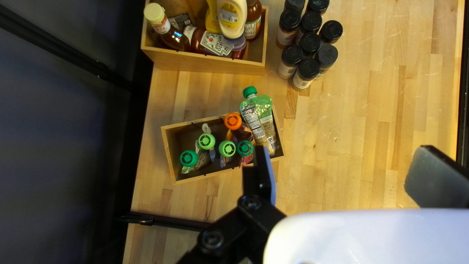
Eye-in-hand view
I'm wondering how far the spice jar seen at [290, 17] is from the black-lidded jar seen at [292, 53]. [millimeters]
80 millimeters
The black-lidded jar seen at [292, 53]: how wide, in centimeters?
4 centimeters
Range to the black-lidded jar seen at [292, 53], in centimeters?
55 centimeters
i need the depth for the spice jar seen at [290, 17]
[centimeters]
56 centimeters
